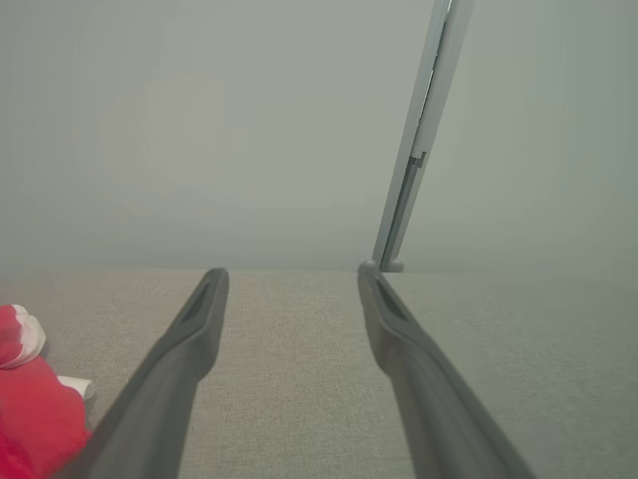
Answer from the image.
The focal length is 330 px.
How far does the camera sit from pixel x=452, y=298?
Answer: Maybe 44.1 cm.
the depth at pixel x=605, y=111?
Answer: 75.0 cm from the camera.
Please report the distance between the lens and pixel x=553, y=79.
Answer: About 69.4 cm.
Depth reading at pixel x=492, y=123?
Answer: That's 71.4 cm.
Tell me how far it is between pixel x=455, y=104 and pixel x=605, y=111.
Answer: It comes to 36.9 cm.
